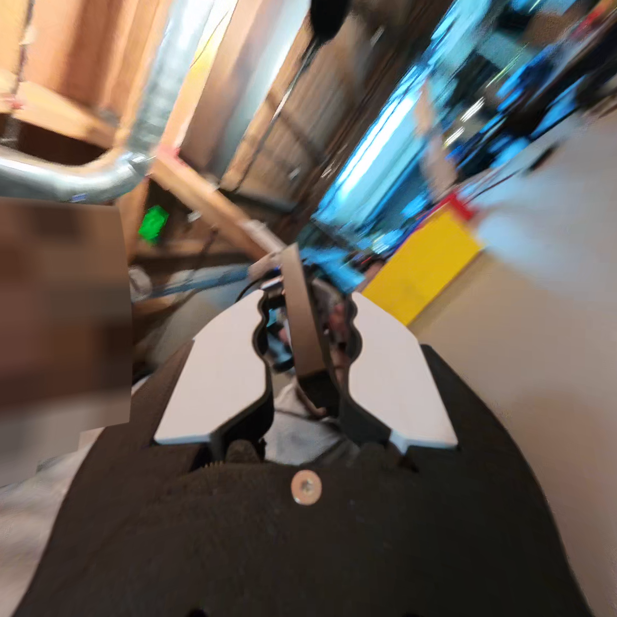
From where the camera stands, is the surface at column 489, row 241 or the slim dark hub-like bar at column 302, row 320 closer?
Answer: The slim dark hub-like bar at column 302, row 320
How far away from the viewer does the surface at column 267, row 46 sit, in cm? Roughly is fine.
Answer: 197 cm
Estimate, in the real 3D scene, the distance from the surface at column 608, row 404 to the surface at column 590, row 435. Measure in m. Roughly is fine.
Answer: 0.02 m
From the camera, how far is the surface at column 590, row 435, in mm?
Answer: 129 mm
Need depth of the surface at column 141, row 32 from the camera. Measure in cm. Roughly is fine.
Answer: 195 cm
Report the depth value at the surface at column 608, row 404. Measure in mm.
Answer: 132 mm
